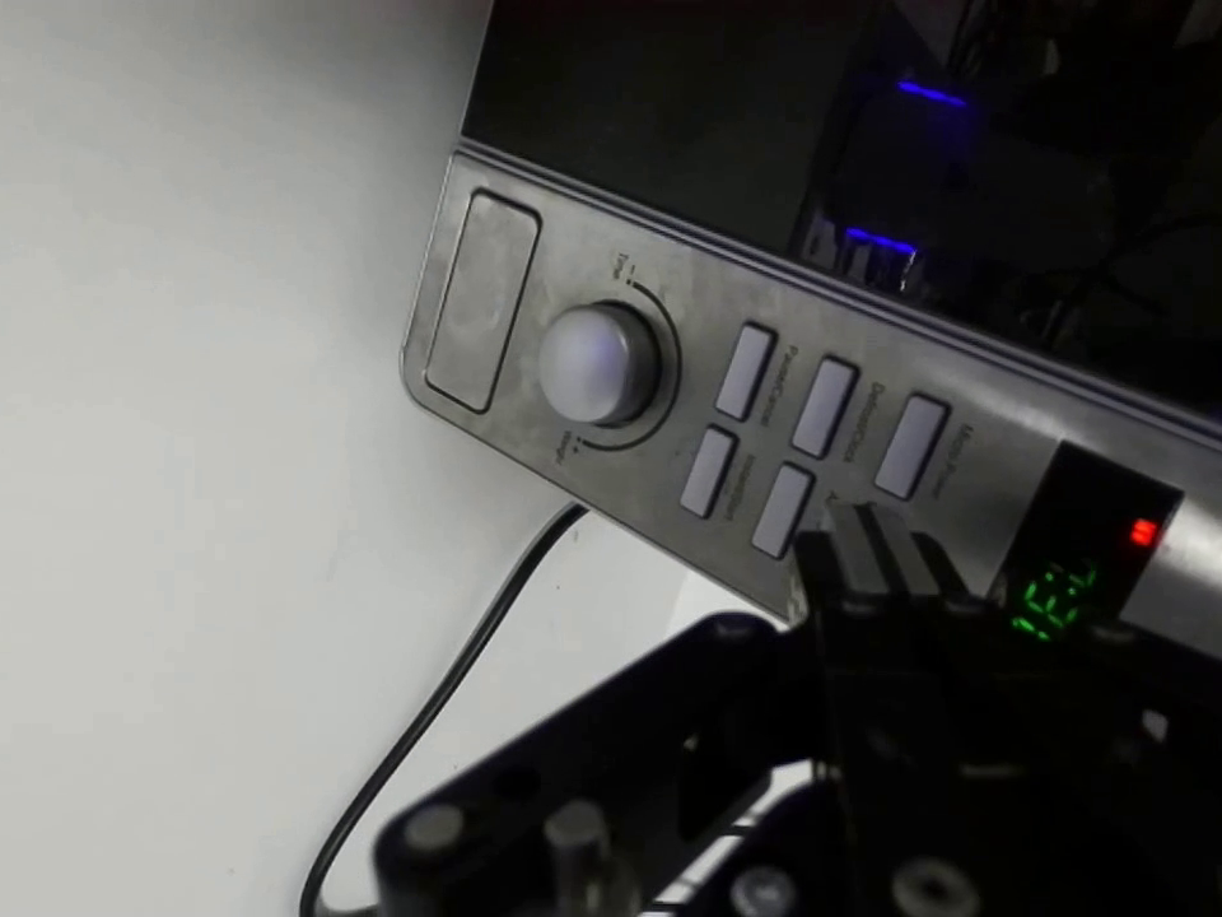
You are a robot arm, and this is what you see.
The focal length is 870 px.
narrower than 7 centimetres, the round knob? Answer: yep
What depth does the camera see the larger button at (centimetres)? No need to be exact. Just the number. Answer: 19
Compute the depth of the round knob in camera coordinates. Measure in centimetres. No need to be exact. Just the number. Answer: 22
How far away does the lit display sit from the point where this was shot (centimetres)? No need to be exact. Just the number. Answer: 18
